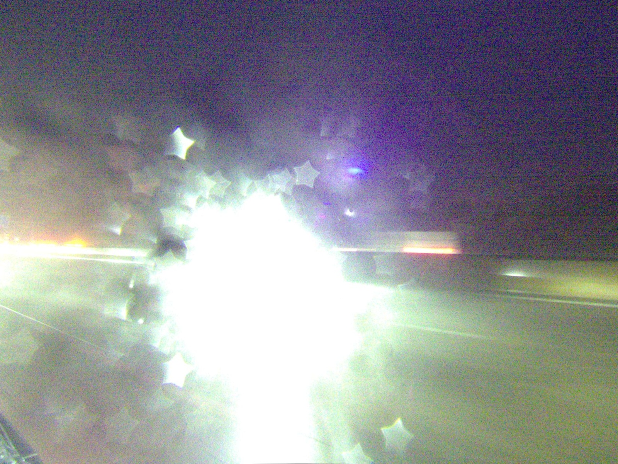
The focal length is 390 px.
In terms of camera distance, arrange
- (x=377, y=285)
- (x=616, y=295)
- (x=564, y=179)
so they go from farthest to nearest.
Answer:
(x=564, y=179), (x=377, y=285), (x=616, y=295)

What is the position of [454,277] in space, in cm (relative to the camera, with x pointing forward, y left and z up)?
(1040, -391, -117)

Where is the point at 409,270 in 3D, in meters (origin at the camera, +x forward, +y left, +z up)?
(11.31, -2.93, -1.08)

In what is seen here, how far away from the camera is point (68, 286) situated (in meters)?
12.1

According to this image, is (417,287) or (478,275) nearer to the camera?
(478,275)

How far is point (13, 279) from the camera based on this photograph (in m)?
14.8

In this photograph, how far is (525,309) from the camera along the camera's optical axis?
7.47 m

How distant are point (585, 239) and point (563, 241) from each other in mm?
1612

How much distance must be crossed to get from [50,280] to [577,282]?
16.6 m

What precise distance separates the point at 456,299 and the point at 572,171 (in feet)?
94.1

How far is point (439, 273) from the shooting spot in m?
10.7

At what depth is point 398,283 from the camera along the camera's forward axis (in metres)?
11.3

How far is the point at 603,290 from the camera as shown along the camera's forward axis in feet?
27.4

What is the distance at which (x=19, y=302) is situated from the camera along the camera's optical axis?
30.3 feet

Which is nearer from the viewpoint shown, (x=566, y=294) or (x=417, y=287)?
(x=566, y=294)

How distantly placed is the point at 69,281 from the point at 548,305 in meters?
14.9

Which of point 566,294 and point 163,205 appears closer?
point 163,205

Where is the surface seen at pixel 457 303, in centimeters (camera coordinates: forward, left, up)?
(1013, -389, -181)

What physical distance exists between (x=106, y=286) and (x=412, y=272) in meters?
9.40

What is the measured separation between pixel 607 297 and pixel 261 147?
8.86 metres

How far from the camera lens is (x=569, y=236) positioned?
3266 cm

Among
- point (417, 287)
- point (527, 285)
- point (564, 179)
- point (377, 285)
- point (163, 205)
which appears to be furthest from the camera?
point (564, 179)

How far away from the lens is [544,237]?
3448cm
